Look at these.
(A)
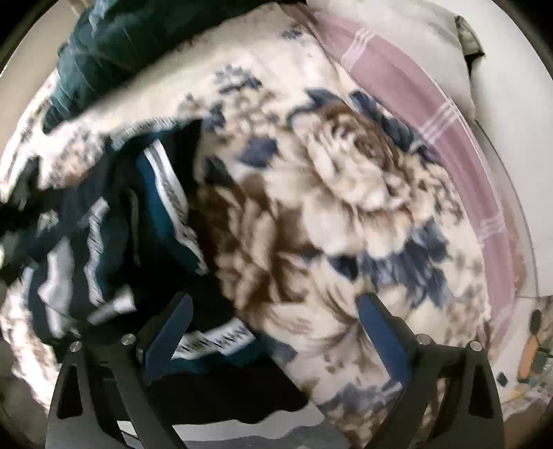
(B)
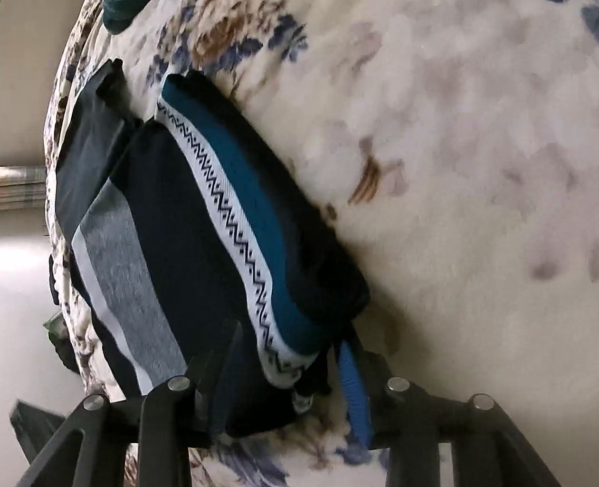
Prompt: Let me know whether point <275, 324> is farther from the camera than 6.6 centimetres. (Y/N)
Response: Y.

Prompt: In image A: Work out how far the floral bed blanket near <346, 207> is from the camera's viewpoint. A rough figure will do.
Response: 21 centimetres.

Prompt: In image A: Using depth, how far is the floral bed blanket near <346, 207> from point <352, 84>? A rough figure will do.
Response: 19 centimetres.

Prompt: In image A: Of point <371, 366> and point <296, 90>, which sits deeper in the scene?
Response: Point <296, 90>.

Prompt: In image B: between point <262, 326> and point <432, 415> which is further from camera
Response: Point <262, 326>.

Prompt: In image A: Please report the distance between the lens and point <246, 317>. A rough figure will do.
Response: 20 centimetres.

